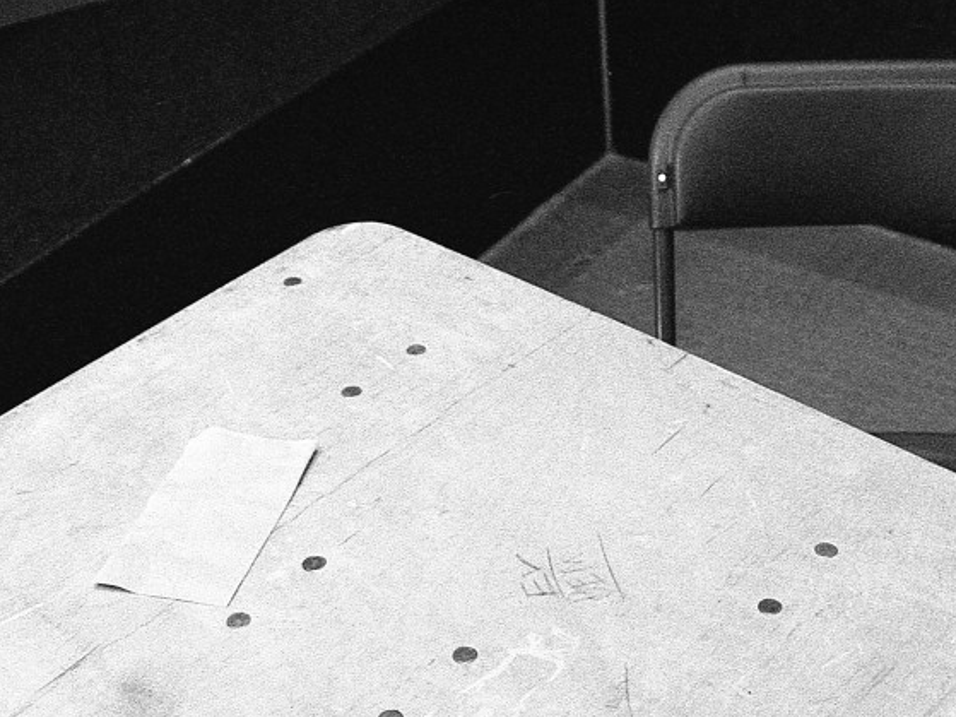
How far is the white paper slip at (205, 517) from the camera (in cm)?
137.9
